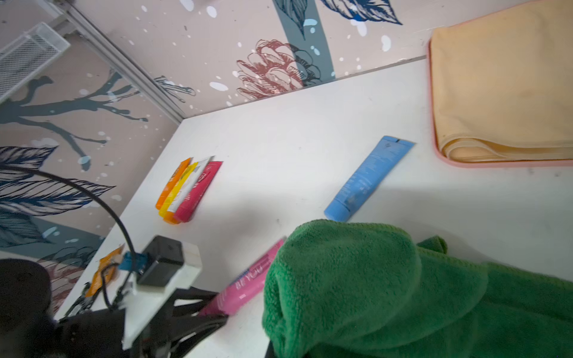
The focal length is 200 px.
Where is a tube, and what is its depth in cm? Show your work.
Pixel: (247, 285)
Opposite edges: (240, 274), (258, 293)
Apparent span = √((258 - 240)² + (293 - 274)²) = 26 px
Physical span ≈ 3.3 cm
Depth = focal length · physical span / apparent span = 200 · 3.3 / 26 = 25.4 cm
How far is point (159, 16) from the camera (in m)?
0.508
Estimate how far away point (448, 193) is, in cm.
23.0
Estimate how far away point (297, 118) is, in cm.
43.1
